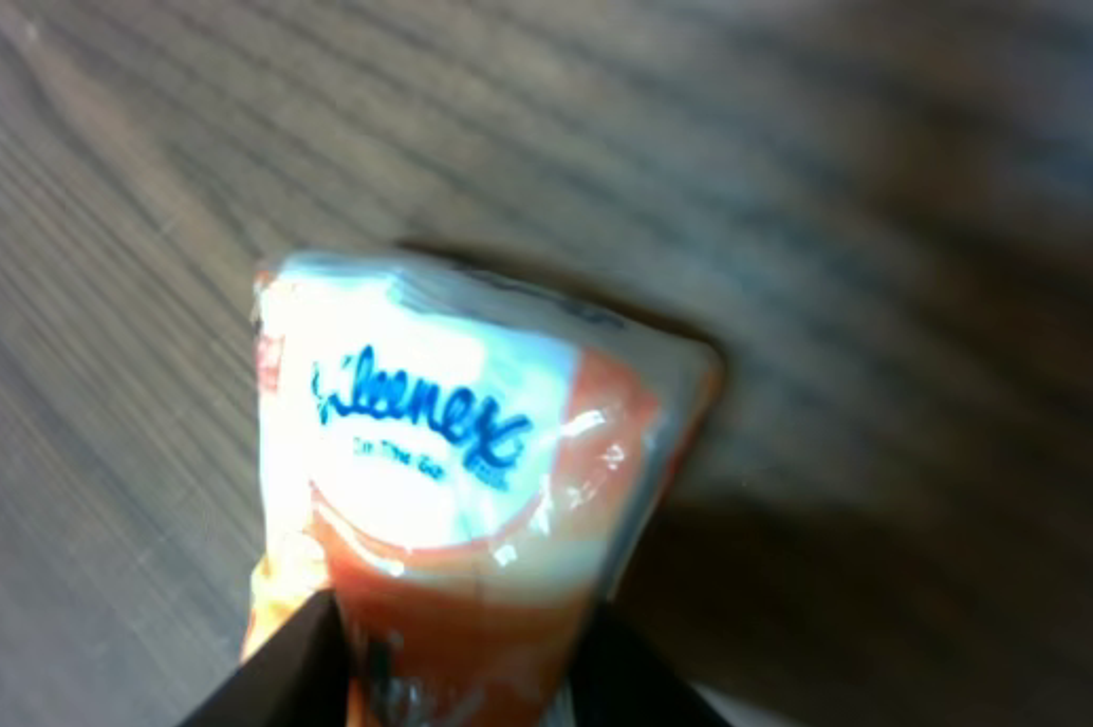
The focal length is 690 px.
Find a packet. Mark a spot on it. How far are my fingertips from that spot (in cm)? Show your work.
Where the fingertips would meet: pixel (463, 629), depth ≈ 9.5 cm
Packet: pixel (483, 411), depth ≈ 7.5 cm
Forward = object depth - fingertip depth = 7.5 - 9.5 = -2.0 cm
Right of the fingertips ≈ 0.2 cm
Down from the fingertips ≈ -3.1 cm
Total distance = √(forward² + right² + down²) = √((-2.0)² + 0.2² + (-3.1)²) = 3.7 cm
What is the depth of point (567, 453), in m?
0.075
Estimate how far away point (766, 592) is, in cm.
8.7
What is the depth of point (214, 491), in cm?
13.6
